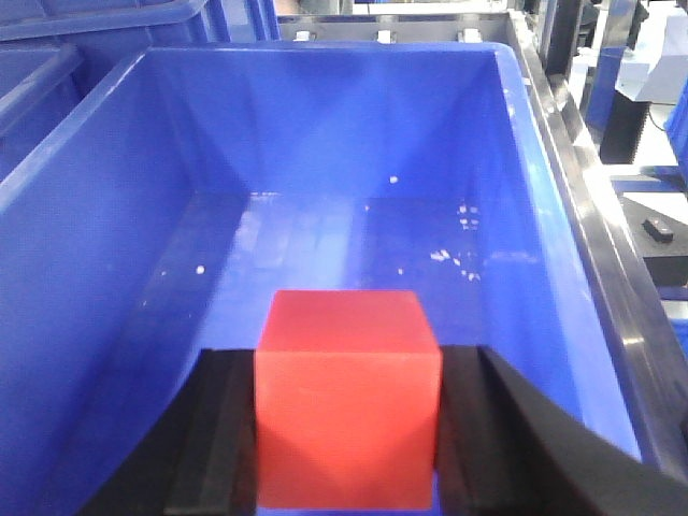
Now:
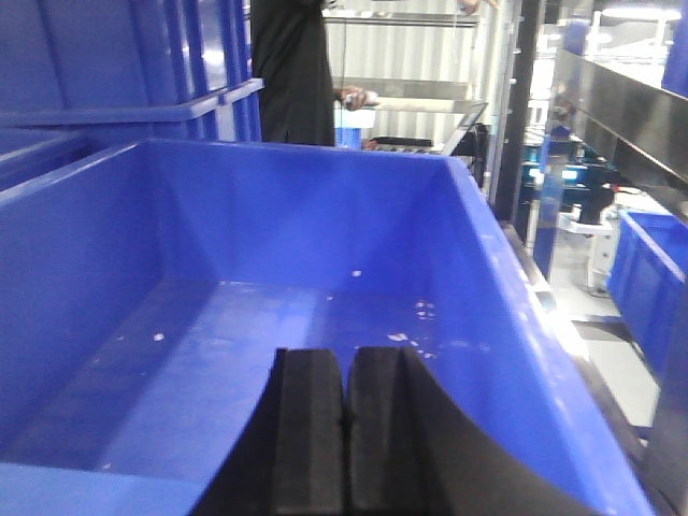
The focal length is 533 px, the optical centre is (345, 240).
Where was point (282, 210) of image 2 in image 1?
[308, 118]
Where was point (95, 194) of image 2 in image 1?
[106, 140]
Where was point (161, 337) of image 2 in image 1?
[203, 269]
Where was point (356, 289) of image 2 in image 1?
[394, 195]
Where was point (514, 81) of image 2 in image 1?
out of view
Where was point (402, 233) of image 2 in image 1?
[443, 136]
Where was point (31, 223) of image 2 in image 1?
[48, 203]
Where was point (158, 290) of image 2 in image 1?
[191, 210]
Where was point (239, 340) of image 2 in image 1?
[279, 269]
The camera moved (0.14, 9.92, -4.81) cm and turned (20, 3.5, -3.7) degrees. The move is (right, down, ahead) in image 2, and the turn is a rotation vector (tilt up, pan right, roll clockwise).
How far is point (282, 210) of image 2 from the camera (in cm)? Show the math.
Match in image 1: (308, 118)
Lens distortion: small
Corrected for the turn = (308, 118) rotated by (-20, -3.5, 3.7) degrees = (278, 303)
Disparity in y = 303 - 210 = 93 px
Pixels from centre = 303 - 240 = 63 px
Depth = (focal length * move down - pixels from centre * move ahead) / disparity = (533 * 9.92 - 63 * (-4.81)) / 93 = (5287.36 - (-303.03)) / 93 = 5590.39 / 93 = 60.1 cm
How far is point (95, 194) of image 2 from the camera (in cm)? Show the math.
Match in image 1: (106, 140)
Lens distortion: small
Corrected for the turn = (106, 140) rotated by (-20, -3.5, 3.7) degrees = (69, 311)
Disparity in y = 311 - 194 = 117 px
Pixels from centre = 311 - 240 = 71 px
Depth = (focal length * move down - pixels from centre * move ahead) / disparity = (533 * 9.92 - 71 * (-4.81)) / 117 = (5287.36 - (-341.51)) / 117 = 5628.87 / 117 = 48.1 cm
